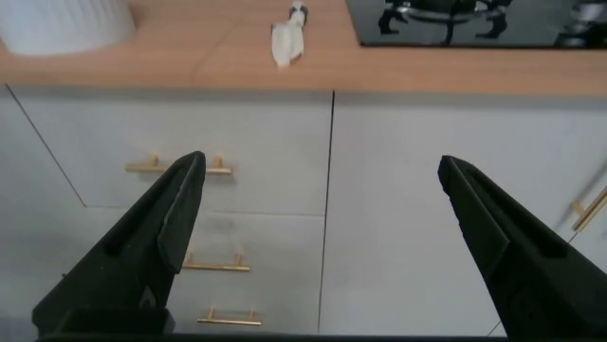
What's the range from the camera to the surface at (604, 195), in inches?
17.4 inches.
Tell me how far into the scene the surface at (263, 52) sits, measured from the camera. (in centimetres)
38.3 centimetres.
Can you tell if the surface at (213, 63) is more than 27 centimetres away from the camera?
Yes.
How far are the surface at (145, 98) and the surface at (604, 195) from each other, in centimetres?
63.3 centimetres.
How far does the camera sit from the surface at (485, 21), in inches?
18.8 inches.
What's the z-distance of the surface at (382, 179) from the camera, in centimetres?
43.5 centimetres.
